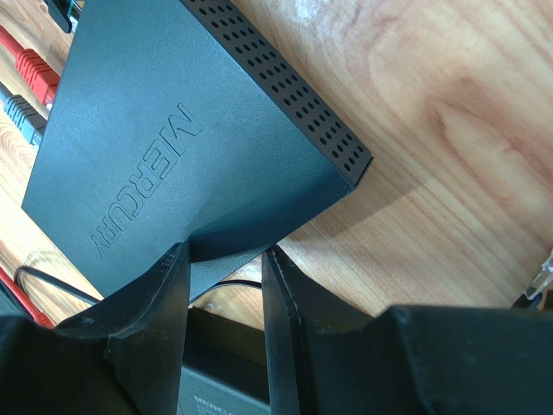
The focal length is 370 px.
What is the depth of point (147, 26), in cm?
10.9
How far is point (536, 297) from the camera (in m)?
0.105
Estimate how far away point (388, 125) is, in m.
0.112
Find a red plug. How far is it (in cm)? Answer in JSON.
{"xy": [42, 78], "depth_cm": 16.1}
